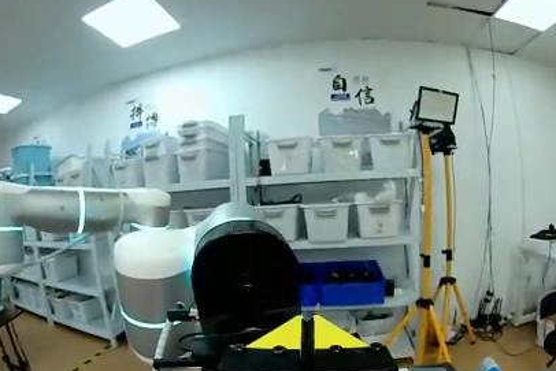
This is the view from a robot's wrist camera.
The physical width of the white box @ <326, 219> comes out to 24.5cm.
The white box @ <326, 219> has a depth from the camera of 171.4cm.
